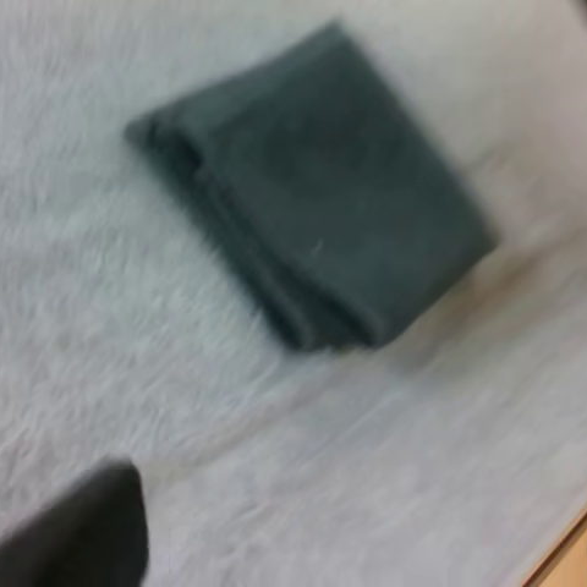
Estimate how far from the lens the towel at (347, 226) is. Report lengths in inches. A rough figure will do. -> 13 inches
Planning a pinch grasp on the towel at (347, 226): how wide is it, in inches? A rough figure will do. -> 6 inches
